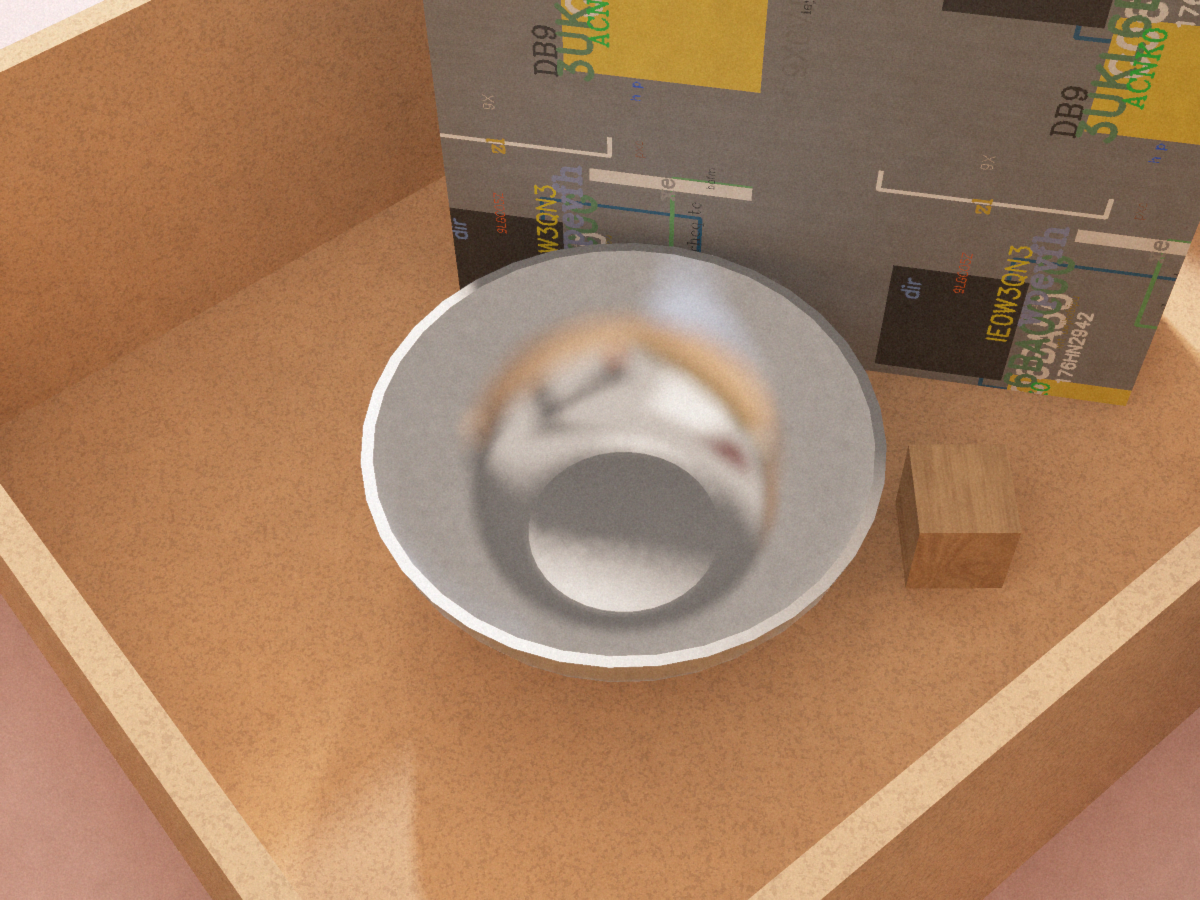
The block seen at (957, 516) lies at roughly 44.1 centimetres from the camera.
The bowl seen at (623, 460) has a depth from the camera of 48.4 centimetres.
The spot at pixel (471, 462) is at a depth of 47.3 centimetres.
